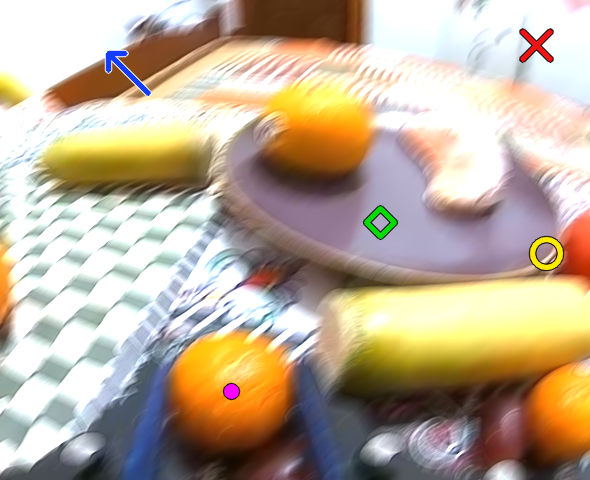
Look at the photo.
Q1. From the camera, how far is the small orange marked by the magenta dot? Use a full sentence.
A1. In camera coordinates, the small orange marked by the magenta dot has a depth of 10.2 cm.

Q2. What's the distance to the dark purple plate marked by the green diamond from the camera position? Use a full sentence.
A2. The dark purple plate marked by the green diamond lies at roughly 20.3 cm from the camera.

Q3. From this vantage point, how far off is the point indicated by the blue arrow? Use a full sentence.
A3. Relative to the camera, the point indicated by the blue arrow sits at a depth of 159.3 cm.

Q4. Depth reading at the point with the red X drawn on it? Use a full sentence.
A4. The camera sees the point with the red X drawn on it at a depth of 163.2 cm.

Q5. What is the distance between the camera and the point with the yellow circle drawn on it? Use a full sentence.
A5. Measured from the camera, the point with the yellow circle drawn on it is 16.5 cm away.

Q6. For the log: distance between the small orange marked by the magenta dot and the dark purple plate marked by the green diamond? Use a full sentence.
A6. A straight line from the small orange marked by the magenta dot to the dark purple plate marked by the green diamond would be 12.6 cm long.

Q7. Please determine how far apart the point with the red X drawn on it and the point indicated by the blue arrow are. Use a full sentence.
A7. The direct distance between the point with the red X drawn on it and the point indicated by the blue arrow works out to 203.4 cm.

